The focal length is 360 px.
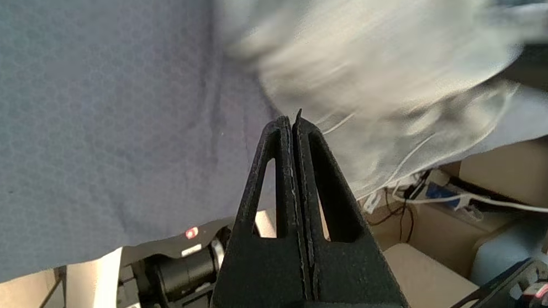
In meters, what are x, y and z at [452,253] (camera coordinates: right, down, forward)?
(0.708, 0.394, 1.475)

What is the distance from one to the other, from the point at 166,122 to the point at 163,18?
0.236ft

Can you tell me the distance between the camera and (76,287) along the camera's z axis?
1.990 feet

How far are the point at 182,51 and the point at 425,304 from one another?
114.6cm

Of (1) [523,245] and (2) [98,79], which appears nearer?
(2) [98,79]

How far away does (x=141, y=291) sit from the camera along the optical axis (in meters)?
0.730

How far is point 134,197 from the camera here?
26.8cm

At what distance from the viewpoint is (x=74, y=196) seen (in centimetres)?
23.9

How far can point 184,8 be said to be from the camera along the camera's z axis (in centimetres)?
23.4

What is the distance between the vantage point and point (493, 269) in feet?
4.405

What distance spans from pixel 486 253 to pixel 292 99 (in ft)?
4.460

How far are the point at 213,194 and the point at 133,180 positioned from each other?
7.5cm

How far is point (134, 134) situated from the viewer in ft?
0.804

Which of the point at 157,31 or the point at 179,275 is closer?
the point at 157,31

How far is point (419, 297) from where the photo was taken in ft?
3.776

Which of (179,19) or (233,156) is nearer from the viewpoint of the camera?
(179,19)

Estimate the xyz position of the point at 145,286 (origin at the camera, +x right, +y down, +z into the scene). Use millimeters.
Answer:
(-264, 272, 736)

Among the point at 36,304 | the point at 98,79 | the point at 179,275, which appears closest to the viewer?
the point at 98,79

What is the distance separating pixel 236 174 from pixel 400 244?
1282 mm

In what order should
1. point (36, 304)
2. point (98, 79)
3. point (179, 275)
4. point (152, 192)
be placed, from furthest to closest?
1. point (179, 275)
2. point (36, 304)
3. point (152, 192)
4. point (98, 79)

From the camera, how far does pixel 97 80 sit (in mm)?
216

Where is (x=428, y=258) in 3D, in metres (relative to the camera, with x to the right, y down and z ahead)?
(0.562, 0.381, 1.349)

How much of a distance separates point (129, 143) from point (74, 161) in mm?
36
